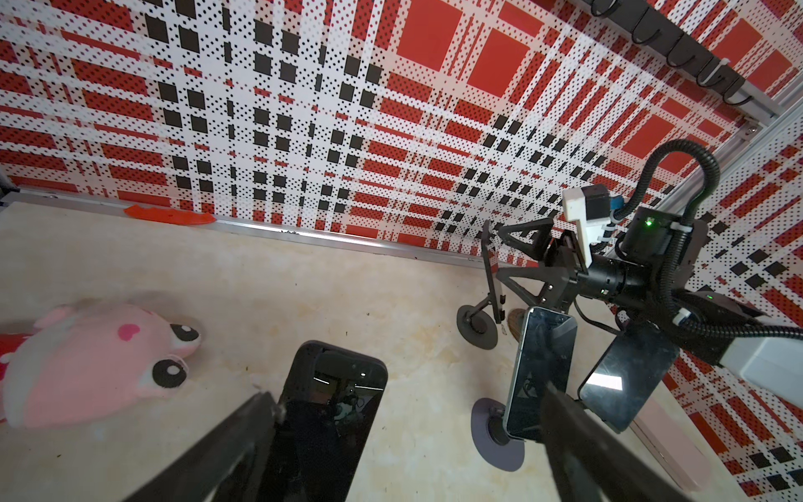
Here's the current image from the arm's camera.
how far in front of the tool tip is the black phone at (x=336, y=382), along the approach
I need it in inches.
It's 3.4 in.
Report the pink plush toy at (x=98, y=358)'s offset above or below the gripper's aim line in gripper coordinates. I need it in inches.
The gripper should go 3.5 in down.
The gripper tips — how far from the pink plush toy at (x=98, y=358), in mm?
Roughly 286 mm.
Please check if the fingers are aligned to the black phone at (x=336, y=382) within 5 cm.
Nope
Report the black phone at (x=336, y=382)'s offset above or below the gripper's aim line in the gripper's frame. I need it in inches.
Shift 3.5 in down.
